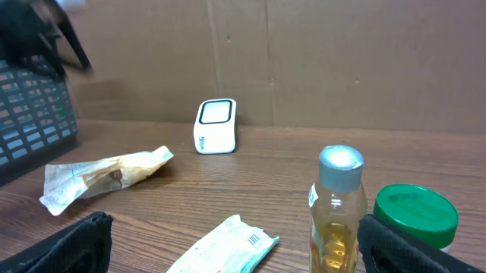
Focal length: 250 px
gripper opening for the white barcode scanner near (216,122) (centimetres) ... 9
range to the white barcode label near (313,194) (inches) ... 8
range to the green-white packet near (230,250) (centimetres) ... 28
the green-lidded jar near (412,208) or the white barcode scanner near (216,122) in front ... green-lidded jar
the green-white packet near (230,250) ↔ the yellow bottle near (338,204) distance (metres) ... 0.15
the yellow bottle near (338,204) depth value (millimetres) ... 179
